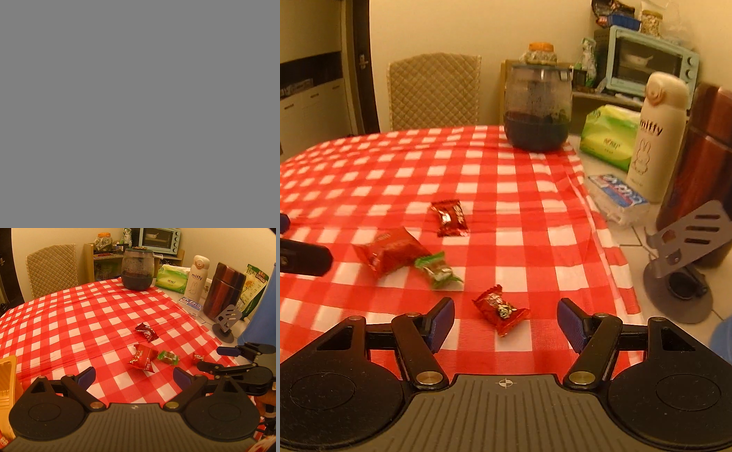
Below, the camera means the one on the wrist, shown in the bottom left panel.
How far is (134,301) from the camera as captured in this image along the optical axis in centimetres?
41.4

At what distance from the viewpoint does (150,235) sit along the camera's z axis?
34.59 inches

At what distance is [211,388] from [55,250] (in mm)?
1160

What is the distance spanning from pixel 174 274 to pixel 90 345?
44.7 cm

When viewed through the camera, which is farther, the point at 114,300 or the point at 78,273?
the point at 78,273

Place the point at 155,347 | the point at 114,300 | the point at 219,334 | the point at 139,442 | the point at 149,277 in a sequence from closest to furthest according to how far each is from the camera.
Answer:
the point at 139,442, the point at 155,347, the point at 219,334, the point at 114,300, the point at 149,277

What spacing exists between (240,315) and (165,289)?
0.331 meters

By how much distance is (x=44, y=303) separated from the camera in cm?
39.0

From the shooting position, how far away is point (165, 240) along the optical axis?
0.968 metres

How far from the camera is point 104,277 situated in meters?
1.197

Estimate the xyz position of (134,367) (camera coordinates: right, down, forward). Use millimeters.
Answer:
(0, 58, 239)

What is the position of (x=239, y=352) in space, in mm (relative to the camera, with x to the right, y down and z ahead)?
(201, 29, 182)

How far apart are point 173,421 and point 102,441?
0.032m

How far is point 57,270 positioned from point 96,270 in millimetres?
411

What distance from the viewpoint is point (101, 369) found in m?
0.229

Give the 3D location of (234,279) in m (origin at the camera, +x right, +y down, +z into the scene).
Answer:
(0.307, -0.175, 0.276)

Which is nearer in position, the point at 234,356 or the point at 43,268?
the point at 234,356

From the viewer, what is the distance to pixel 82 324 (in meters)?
0.313

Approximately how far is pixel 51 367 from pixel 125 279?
1.275 feet

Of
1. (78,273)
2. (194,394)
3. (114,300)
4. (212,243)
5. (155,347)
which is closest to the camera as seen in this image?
(194,394)

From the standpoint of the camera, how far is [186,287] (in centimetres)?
48.6

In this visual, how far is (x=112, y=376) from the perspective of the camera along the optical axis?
22.1cm

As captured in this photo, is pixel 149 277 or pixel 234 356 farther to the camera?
pixel 149 277
